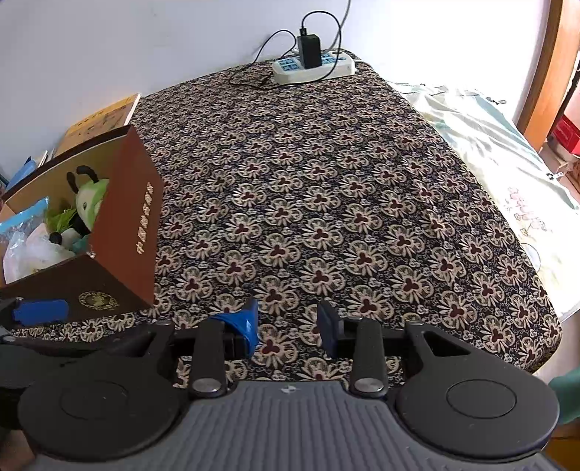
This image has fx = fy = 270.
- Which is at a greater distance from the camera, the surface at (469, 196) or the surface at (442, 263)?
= surface at (469, 196)
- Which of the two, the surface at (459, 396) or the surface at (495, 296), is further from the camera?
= surface at (495, 296)
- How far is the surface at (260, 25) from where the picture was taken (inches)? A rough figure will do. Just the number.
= 22
